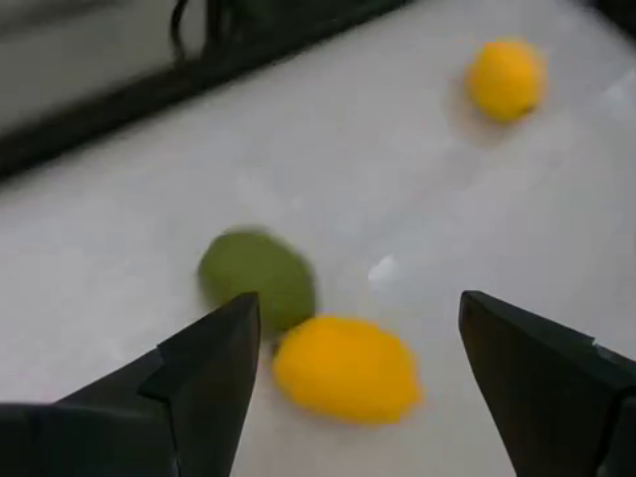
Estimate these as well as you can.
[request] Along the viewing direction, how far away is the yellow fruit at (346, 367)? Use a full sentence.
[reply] The distance from the camera to the yellow fruit at (346, 367) is 18.3 centimetres.
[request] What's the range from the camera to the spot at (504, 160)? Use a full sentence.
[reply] The picture puts the spot at (504, 160) at a depth of 32.5 centimetres.
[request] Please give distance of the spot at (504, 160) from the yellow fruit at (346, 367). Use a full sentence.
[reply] The spot at (504, 160) and the yellow fruit at (346, 367) are 22.3 centimetres apart.
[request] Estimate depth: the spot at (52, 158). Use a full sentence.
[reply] The camera's distance to the spot at (52, 158) comes out to 23.1 centimetres.
